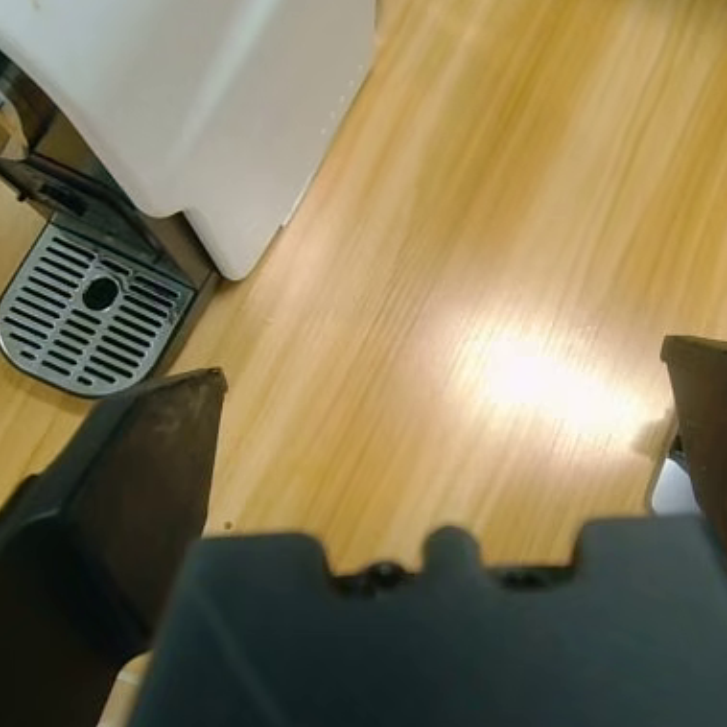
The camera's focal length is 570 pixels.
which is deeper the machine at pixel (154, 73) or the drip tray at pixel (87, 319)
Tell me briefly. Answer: The drip tray is the farther one.
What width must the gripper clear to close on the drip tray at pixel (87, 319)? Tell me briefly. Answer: Around 83 mm, I'd say.
